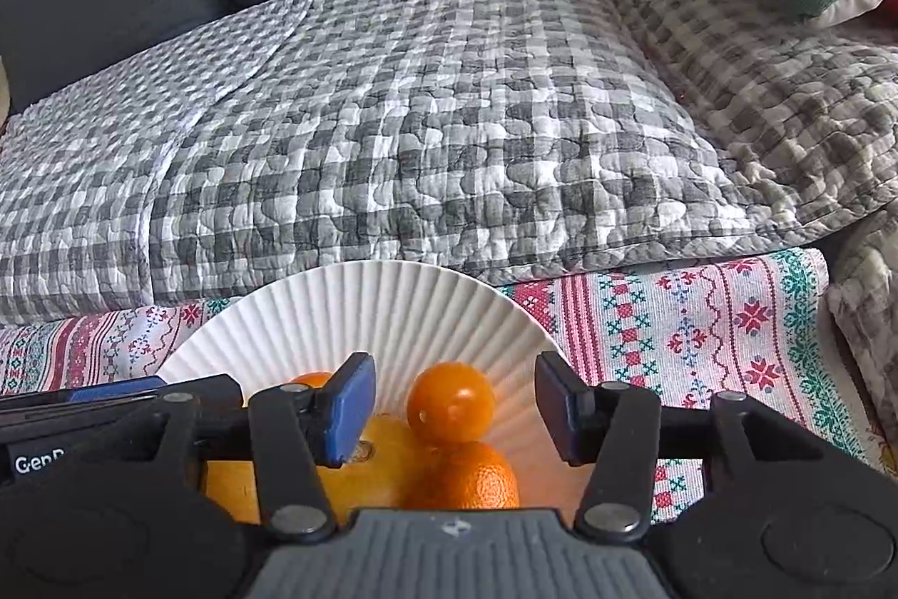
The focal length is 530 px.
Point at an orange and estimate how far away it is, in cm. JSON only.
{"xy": [452, 398], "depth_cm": 17.9}
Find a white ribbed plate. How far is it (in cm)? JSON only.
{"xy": [409, 314], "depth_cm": 23.8}
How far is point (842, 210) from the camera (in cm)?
20.2
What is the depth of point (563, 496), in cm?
15.7
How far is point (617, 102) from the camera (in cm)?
29.7
